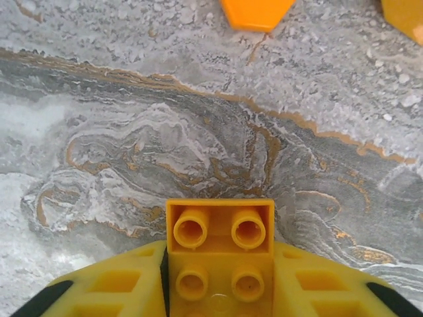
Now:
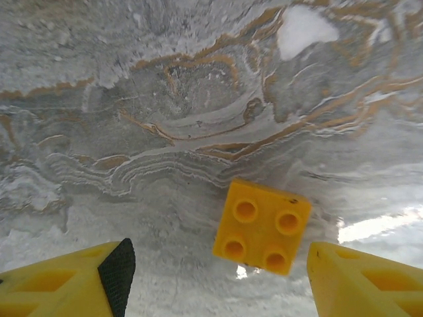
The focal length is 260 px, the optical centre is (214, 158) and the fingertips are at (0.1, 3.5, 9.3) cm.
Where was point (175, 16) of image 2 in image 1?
out of view
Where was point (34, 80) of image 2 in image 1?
[341, 122]
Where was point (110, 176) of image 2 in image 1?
[360, 269]
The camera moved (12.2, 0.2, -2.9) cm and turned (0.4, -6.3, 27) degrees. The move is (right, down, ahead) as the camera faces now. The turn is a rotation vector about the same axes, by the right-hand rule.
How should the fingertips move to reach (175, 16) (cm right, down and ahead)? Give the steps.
Same point in image 1: out of view, so can't triangulate
Depth by eye ≈ 10.1 cm
Right of the camera = (x - centre x) * depth / focal length = (175 - 214) * 10.1 / 260 = -1.5 cm
Down from the camera = (y - centre y) * depth / focal length = (16 - 158) * 10.1 / 260 = -5.5 cm
From the fingertips = (right, down, depth) - fingertips = (-1.5, -5.5, 10.1) - (0.1, 3.5, 9.3) = (-1.6, -9.0, 0.8) cm
Would the fingertips close on that exact spot? no
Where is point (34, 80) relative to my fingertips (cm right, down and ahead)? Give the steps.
Same point in image 1: (341, 122)
Lens distortion: small
Without the rotation = (341, 122) rotated by (-0.4, 6.3, -27) degrees = (345, 58)
Disparity in x = 345 - 34 = 311 px
Pixels from centre = 345 - 214 = 131 px
Depth = (focal length * move right - pixels from centre * move ahead) / disparity = (260 * 12.2 - 131 * (-2.9)) / 311 = (3172 - (-379.9)) / 311 = 3551.9 / 311 = 11.4 cm
Right of the camera = (x - centre x) * depth / focal length = (34 - 214) * 11.4 / 260 = -7.9 cm
Down from the camera = (y - centre y) * depth / focal length = (80 - 158) * 11.4 / 260 = -3.4 cm
From the fingertips = (right, down, depth) - fingertips = (-7.9, -3.4, 11.4) - (0.1, 3.5, 9.3) = (-8.0, -6.9, 2.1) cm
Would the fingertips close on that exact spot? no
